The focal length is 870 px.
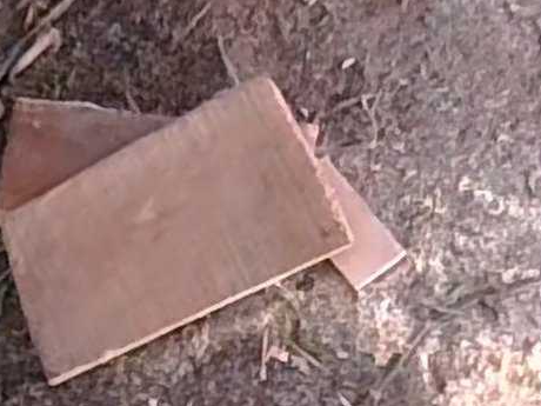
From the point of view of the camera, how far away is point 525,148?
51.9cm

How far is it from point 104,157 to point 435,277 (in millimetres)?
200

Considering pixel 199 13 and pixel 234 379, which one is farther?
pixel 199 13

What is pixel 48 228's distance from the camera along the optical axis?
0.511 m

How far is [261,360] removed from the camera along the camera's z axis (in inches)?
18.83

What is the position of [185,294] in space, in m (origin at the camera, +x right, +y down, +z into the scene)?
(-0.046, 0.051, 0.484)

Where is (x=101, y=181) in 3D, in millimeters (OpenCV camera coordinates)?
(-94, -11, 510)

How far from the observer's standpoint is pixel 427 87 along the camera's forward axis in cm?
53.4

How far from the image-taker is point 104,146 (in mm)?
517

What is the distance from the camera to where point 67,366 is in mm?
497

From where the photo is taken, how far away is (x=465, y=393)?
0.453 m

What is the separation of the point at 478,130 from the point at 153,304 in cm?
21.8

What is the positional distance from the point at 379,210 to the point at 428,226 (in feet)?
0.099

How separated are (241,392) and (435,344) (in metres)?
0.110

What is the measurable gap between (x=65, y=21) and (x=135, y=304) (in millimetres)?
201

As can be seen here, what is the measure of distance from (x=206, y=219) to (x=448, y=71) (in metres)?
0.178

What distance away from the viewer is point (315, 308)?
483 mm

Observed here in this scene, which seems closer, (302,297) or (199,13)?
(302,297)

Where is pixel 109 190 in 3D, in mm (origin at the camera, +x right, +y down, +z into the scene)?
(-89, -6, 507)

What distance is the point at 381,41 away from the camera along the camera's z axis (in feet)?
1.792
